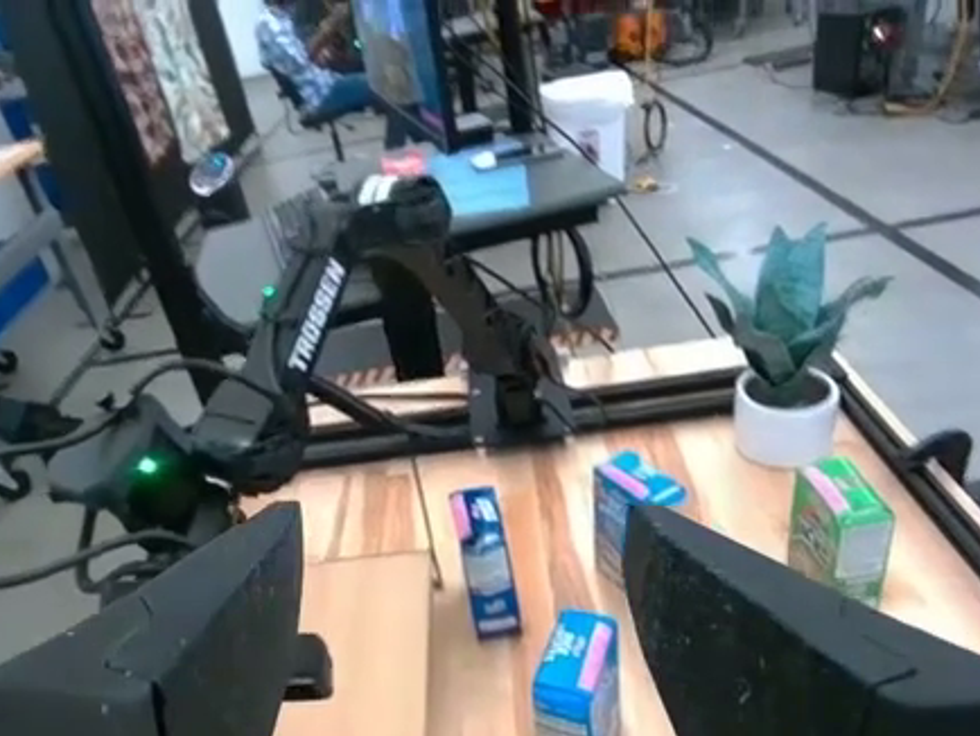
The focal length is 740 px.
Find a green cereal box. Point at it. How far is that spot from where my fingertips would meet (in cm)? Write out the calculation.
Where the fingertips would meet: at (471, 536), depth ≈ 10.9 cm
Green cereal box: at (838, 542), depth ≈ 56.4 cm
Ahead = object depth - fingertip depth = 56.4 - 10.9 = 45.5 cm
Right of the fingertips ≈ 33.0 cm
Down from the fingertips ≈ 8.3 cm
Straight-line distance = √(ahead² + right² + down²) = √(45.5² + 33.0² + 8.3²) = 56.8 cm
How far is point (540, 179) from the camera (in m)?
1.366
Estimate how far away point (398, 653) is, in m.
0.629
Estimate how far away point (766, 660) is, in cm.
7.1
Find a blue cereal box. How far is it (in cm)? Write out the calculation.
Pixel: (473, 500)
Opposite edges: (472, 488), (499, 632)
Apparent span = √((499 - 472)² + (632 - 488)²) = 147 px
Real span ≈ 13.4 cm
Distance = focal length × real span / apparent span = 740 × 13.4 / 147 = 67.5 cm
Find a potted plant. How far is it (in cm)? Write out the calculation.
Pixel: (780, 319)
Opposite edges: (782, 230), (831, 443)
Apparent span = √((831 - 782)² + (443 - 230)²) = 219 px
Real span ≈ 23.5 cm
Distance = focal length × real span / apparent span = 740 × 23.5 / 219 = 79.4 cm
